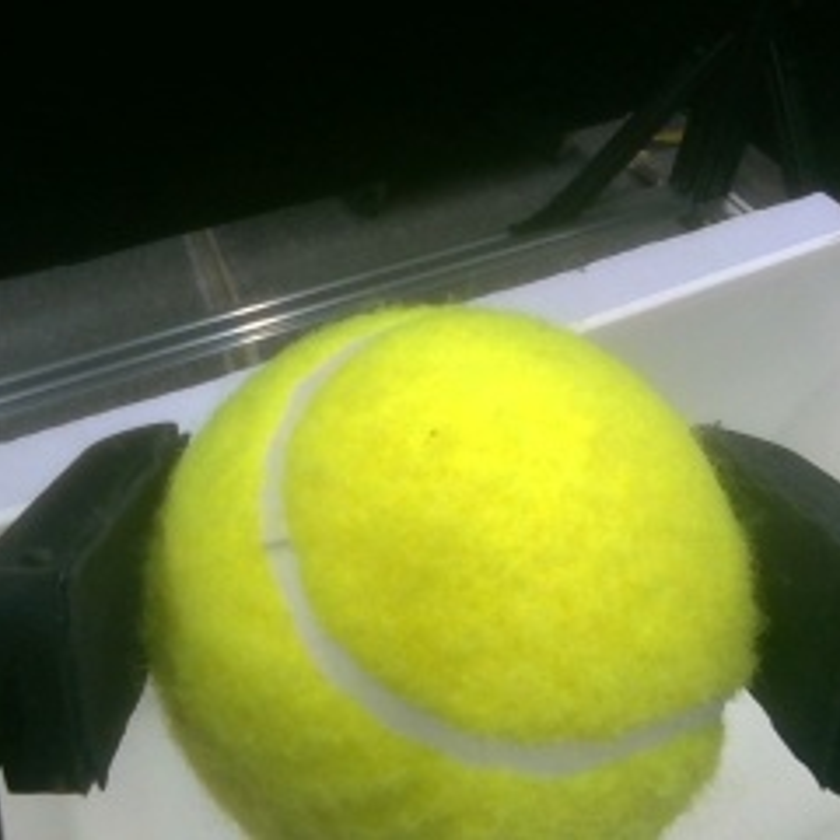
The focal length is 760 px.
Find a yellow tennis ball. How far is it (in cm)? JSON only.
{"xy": [453, 610], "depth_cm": 6.4}
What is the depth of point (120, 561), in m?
0.076
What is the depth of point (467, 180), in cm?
143.7
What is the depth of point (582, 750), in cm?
6.4
